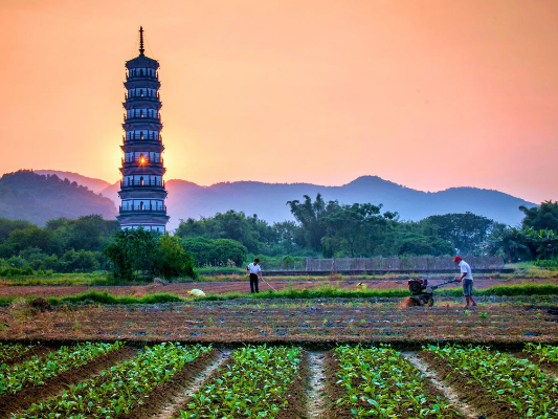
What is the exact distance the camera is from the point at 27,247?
6428 centimetres

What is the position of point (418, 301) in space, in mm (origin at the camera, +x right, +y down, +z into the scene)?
(4461, 2936, 20635)

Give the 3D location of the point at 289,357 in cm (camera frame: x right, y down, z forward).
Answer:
(20, 279, 1218)

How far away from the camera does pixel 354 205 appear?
70.3 meters

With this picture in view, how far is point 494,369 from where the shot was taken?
10.5 m

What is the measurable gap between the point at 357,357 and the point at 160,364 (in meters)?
3.54

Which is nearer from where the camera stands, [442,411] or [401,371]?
[442,411]

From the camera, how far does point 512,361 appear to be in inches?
431

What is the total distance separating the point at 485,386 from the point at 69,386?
6.42m

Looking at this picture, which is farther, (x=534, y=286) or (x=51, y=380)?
(x=534, y=286)

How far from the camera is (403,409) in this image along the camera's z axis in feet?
28.5

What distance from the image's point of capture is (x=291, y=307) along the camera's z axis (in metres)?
21.6

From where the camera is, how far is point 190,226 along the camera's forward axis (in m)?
78.2

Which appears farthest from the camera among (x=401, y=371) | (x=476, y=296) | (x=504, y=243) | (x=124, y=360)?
(x=504, y=243)

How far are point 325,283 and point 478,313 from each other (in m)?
17.2

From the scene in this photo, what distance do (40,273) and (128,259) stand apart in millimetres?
12268

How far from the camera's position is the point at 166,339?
47.8ft

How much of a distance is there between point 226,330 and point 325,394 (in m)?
6.38

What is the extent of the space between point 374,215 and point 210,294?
146 ft

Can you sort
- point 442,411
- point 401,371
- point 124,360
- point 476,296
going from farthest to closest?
point 476,296 → point 124,360 → point 401,371 → point 442,411

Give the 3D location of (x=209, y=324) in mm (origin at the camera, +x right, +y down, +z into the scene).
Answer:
(-1918, 3182, 17946)

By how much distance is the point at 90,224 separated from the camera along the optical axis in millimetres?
70881

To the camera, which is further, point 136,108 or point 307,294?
point 136,108
